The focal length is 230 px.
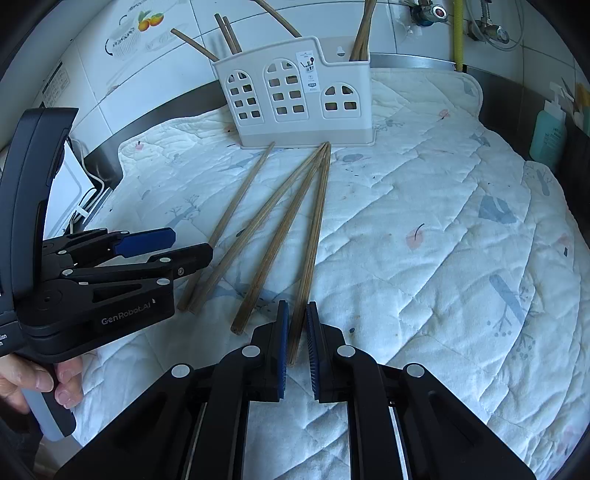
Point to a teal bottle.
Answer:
(549, 133)

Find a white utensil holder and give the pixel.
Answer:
(295, 100)

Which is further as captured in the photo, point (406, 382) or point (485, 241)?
point (485, 241)

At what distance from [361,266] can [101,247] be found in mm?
189

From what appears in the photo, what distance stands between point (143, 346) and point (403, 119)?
431 millimetres

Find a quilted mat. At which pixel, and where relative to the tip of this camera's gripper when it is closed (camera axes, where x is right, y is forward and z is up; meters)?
(424, 206), offset (0.105, 0.031, 0.072)

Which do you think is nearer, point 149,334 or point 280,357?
point 280,357

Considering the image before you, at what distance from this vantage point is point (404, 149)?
0.23 metres

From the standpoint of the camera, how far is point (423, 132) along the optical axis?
0.822ft

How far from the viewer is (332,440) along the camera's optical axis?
8.0cm

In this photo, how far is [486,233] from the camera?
0.13 metres

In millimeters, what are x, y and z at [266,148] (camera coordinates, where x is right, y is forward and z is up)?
(-38, 286, 139)

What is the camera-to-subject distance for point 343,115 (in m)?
0.22

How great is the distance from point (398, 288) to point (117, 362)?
0.21 m

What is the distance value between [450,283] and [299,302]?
95 mm

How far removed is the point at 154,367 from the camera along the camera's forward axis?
0.395ft

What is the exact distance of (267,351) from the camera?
83 millimetres

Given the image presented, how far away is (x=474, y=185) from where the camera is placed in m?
0.16

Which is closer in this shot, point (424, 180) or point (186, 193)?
point (424, 180)

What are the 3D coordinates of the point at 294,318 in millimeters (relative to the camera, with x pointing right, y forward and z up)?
(0, 124, -38)
